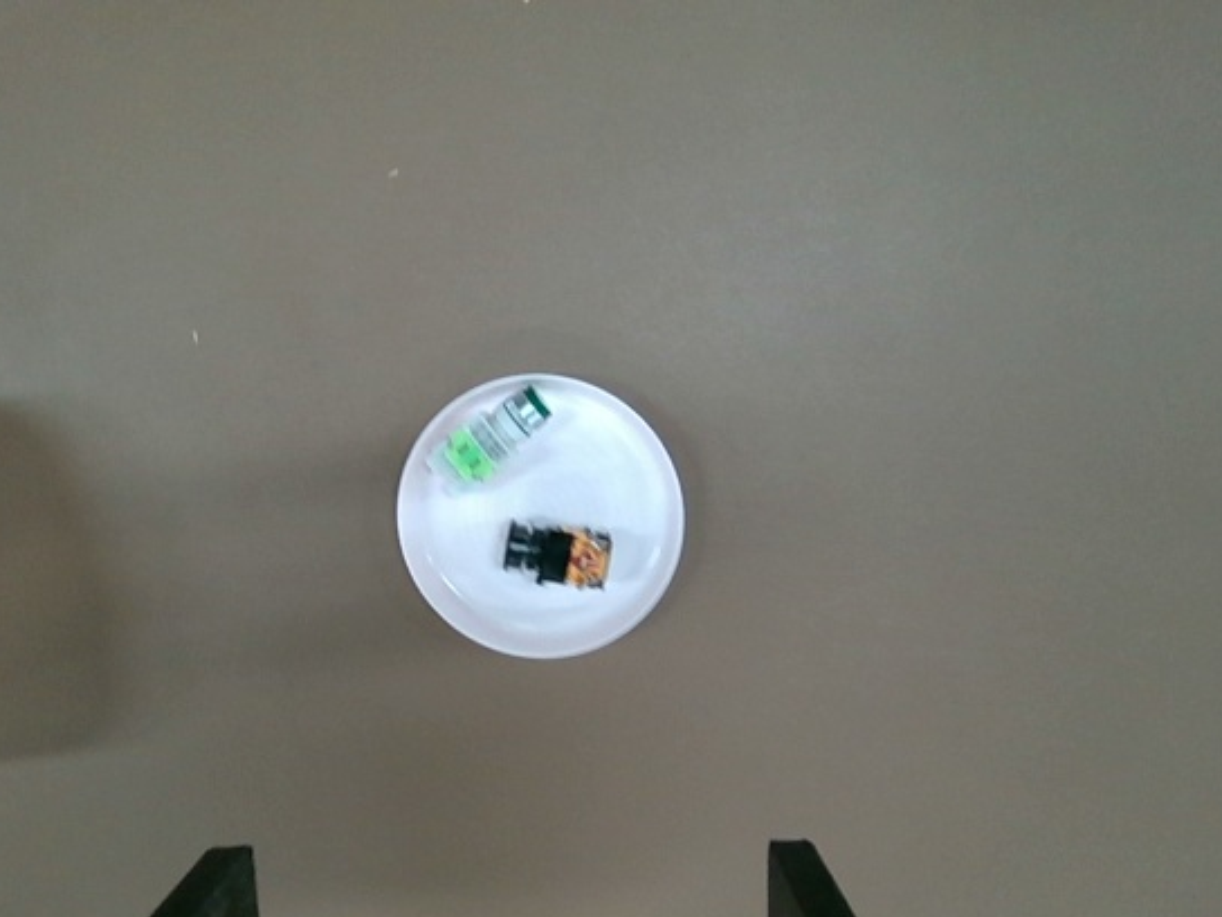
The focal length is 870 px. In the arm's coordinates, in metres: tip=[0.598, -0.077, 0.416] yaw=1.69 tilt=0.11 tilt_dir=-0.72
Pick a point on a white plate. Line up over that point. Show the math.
White plate: at (596, 470)
Spot straight below the gripper: (599, 512)
Error right in the picture ≈ -0.002 m
Error up in the picture ≈ 0.027 m
Picture right, in the arm's axes = (cos(yaw), sin(yaw)) = (cos(1.69), sin(1.69)) = (-0.119, 0.993)
Picture up, in the arm's axes = (-sin(yaw), cos(yaw)) = (-0.993, -0.119)
Move = error right × picture right + error up × picture up = -0.002 × (-0.119, 0.993) + 0.027 × (-0.993, -0.119) = (-0.027, -0.005) m
Target = tip + move = (0.598, -0.077) + (-0.027, -0.005) = (0.571, -0.082) m
Length of the move = √((-0.027)² + (-0.005)²) = 0.027 m
Lined up before the move (within 0.02 m)? 0.027 ≥ 0.02, so no
